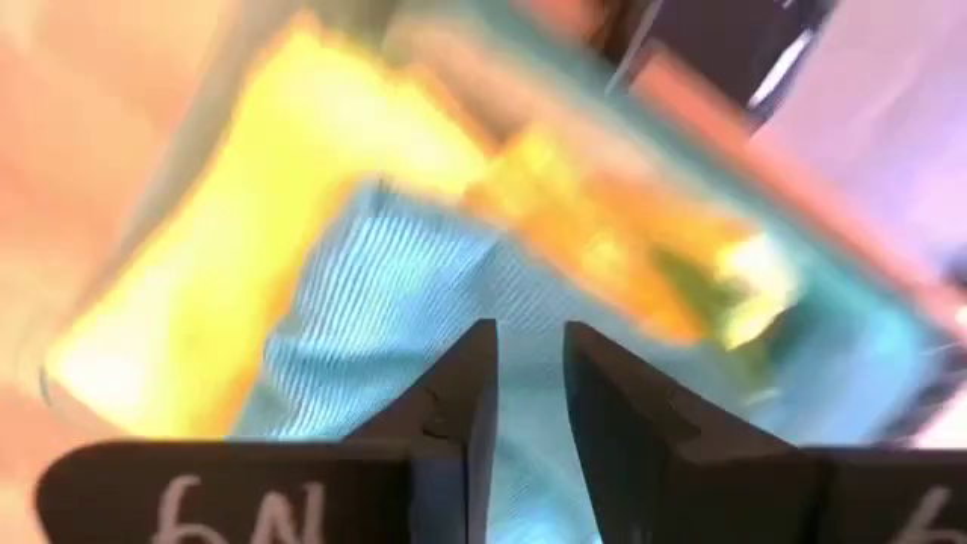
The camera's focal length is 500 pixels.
Prompt: left shift needed to align gripper with the teal towel at (378,316)? Yes or no?
Response: Yes

Prompt: How far sideways must you move the gripper to be aligned with the yellow towel at (198,333)? Use cm.
Response: Left: 9.1 cm

Prompt: How far is the yellow towel at (198,333) in front of your fingers, counting only the direction they point? Use cm.
Response: 2.9 cm

Prompt: If we only count the gripper's forward direction, how far is the teal towel at (378,316) from the fingertips? Use cm.
Response: 3.1 cm

